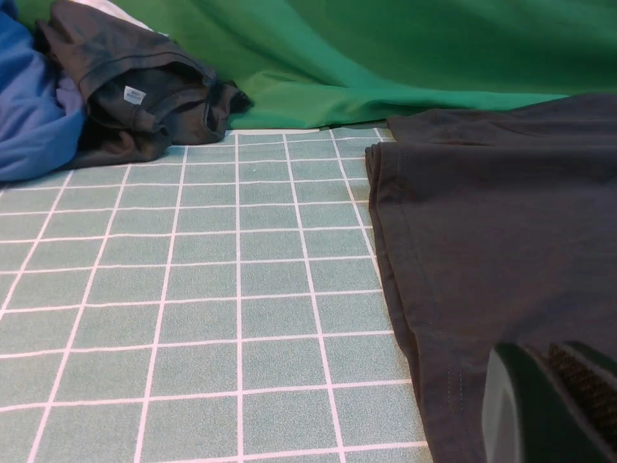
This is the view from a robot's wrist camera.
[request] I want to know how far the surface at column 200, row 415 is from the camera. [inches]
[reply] 11.2
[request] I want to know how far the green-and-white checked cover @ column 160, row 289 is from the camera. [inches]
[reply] 14.4
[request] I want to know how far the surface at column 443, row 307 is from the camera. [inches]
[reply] 13.9
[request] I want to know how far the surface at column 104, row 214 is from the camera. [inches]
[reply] 17.4
